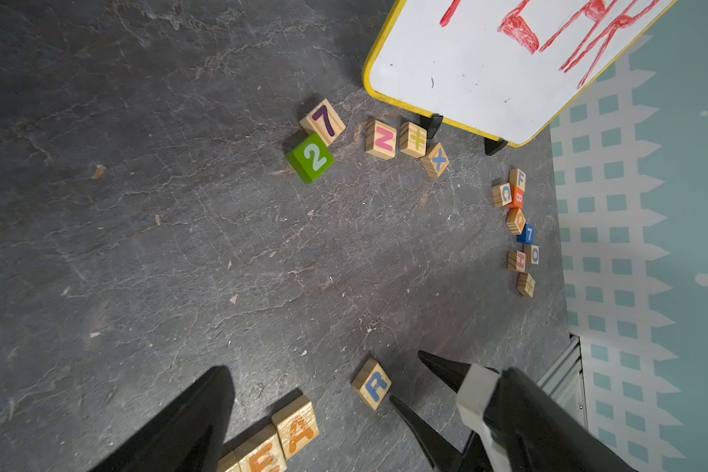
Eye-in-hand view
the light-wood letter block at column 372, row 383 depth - 27.6 cm
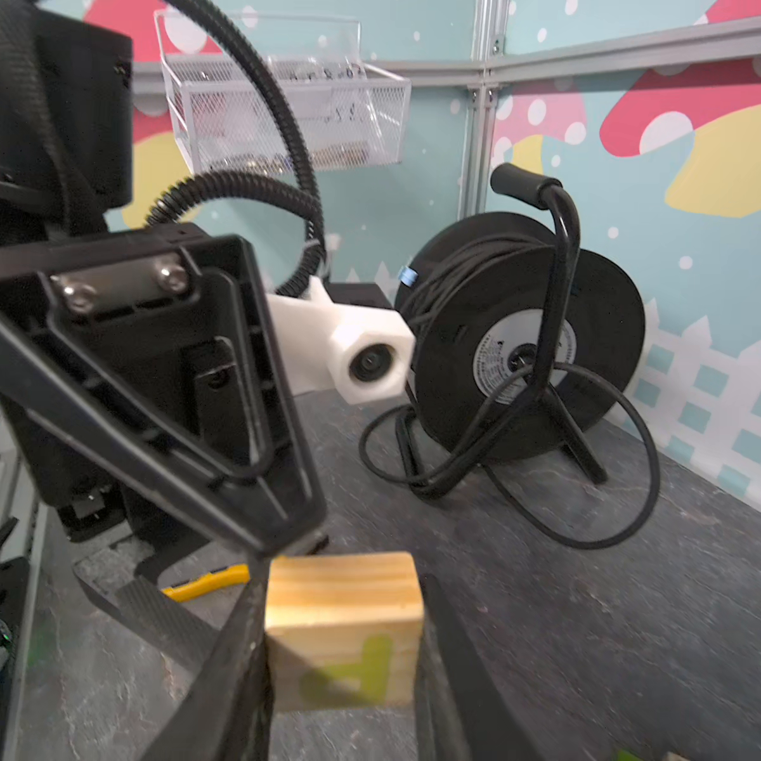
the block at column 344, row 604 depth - 8.0 cm
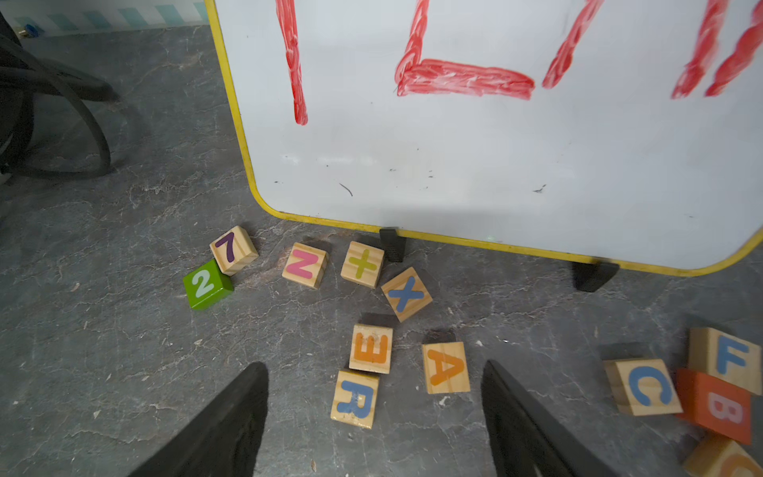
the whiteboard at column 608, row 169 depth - 16.2 cm
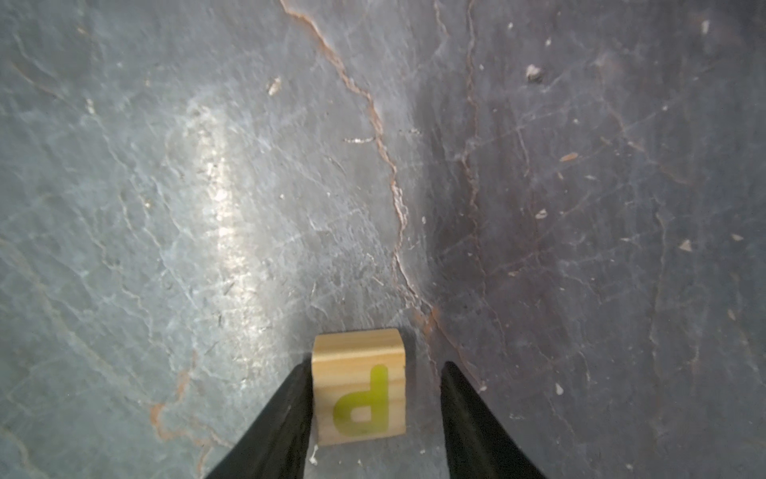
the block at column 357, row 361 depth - 8.8 cm
